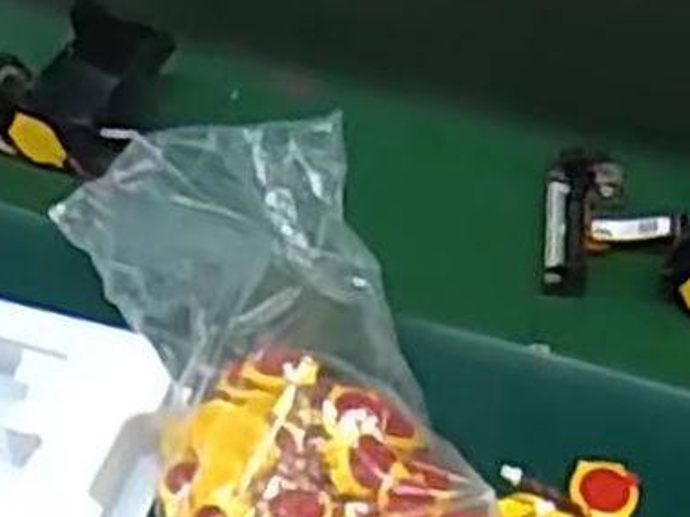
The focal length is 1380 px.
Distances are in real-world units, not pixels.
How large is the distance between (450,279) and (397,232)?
33 millimetres

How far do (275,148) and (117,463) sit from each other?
0.113 meters

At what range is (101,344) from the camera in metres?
0.437

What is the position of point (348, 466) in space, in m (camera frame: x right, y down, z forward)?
(0.001, 0.060, 0.393)

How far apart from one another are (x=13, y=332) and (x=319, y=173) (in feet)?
0.370

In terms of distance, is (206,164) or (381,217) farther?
(381,217)

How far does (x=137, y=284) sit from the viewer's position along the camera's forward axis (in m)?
0.441

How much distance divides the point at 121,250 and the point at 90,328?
27mm

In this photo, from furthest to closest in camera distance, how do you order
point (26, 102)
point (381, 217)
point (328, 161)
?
point (381, 217) > point (26, 102) > point (328, 161)

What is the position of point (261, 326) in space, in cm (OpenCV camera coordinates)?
(-2.4, 1.9, 39.0)

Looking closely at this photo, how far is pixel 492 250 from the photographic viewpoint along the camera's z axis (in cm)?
63.9

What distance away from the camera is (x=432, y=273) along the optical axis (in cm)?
63.9

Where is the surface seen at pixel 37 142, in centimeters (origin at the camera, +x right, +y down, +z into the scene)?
(-12.1, -4.5, 54.5)

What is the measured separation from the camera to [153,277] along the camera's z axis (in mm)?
437

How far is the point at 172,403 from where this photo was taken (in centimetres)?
42.3

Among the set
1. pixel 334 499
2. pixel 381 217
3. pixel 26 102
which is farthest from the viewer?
pixel 381 217

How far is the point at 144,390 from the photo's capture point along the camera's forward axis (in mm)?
425

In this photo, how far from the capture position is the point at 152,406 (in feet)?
1.387

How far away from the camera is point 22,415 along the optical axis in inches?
16.77

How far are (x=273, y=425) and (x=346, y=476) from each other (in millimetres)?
27

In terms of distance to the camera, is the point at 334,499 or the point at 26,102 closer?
the point at 334,499

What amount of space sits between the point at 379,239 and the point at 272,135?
7.88 inches
